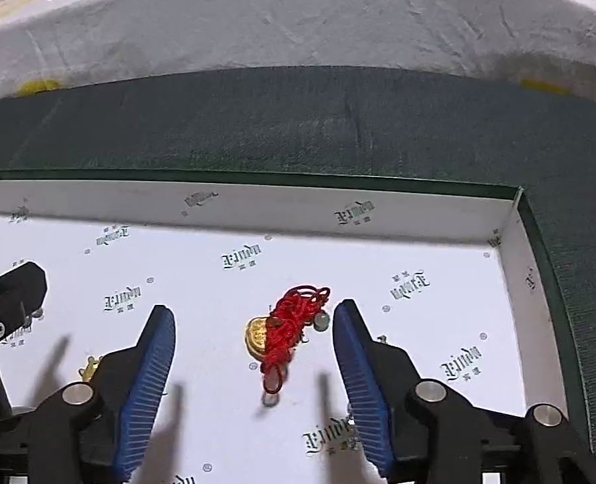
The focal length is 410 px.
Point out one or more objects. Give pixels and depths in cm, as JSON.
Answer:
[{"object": "shallow white-lined box", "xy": [236, 197], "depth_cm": 18.6}]

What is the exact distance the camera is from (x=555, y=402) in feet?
0.380

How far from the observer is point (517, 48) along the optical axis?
327 millimetres

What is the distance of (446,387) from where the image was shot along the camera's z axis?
83 mm

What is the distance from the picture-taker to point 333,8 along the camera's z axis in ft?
1.092

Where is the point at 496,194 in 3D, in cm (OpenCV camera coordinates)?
(8.9, -2.0, 16.7)

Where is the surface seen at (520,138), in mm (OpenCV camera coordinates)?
(171, -74, 271)

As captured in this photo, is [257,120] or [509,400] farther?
[257,120]

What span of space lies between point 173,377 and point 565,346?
0.485 ft

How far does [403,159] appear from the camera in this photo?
25.9cm

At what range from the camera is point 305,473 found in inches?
4.95

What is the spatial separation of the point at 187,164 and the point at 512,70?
323 millimetres

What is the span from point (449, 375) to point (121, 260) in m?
0.159

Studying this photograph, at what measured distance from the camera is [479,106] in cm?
30.2

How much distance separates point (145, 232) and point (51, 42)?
0.351 m

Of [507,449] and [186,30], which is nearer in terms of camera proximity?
[507,449]

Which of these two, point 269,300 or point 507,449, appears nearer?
point 507,449

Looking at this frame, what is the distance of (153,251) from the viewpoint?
0.631 feet
